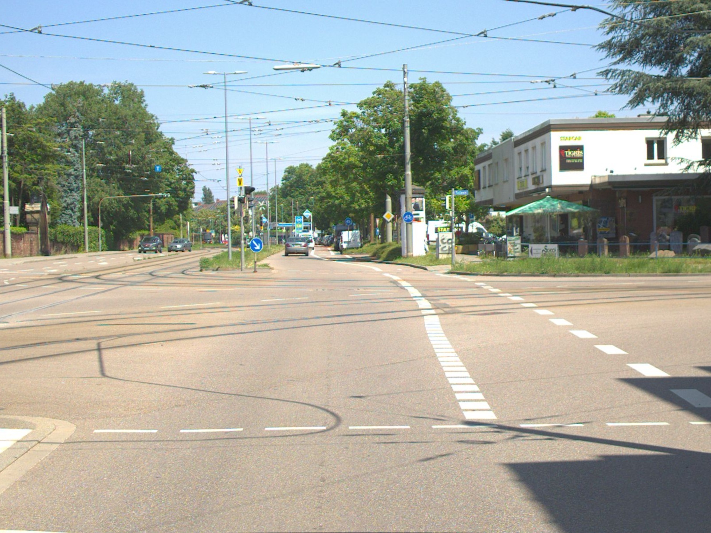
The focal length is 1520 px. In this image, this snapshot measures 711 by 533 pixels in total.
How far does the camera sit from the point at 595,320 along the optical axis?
25.0 meters

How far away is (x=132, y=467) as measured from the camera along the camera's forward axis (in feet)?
33.3

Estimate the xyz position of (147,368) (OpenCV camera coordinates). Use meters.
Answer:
(-2.37, 1.15, 17.33)

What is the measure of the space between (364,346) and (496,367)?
11.9 feet

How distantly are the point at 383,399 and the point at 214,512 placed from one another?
17.5 ft

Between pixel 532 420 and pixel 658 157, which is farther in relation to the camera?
pixel 658 157

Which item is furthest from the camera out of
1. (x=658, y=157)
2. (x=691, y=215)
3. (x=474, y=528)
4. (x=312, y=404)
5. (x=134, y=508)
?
(x=658, y=157)

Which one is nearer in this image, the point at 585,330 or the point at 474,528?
the point at 474,528

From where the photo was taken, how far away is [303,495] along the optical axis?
29.6 feet

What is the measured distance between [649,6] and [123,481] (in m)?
57.4

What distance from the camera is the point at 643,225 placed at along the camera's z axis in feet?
231

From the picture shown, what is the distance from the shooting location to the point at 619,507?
8668 millimetres

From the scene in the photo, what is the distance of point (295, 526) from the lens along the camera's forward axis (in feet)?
26.6

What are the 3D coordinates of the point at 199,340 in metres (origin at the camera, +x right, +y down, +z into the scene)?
(-2.24, 1.05, 21.81)

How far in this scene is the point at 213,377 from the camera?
1630cm

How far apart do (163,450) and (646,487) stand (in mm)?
3528

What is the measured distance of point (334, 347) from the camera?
66.5 ft

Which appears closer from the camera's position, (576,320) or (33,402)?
(33,402)

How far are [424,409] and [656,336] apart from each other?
30.5 ft

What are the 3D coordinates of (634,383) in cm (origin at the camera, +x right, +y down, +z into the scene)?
(278, 116, 1517)

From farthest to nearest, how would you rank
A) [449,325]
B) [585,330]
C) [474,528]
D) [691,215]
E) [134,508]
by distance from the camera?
[691,215], [449,325], [585,330], [134,508], [474,528]

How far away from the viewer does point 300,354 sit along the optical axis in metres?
19.0

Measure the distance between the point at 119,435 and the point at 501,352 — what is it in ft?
27.4
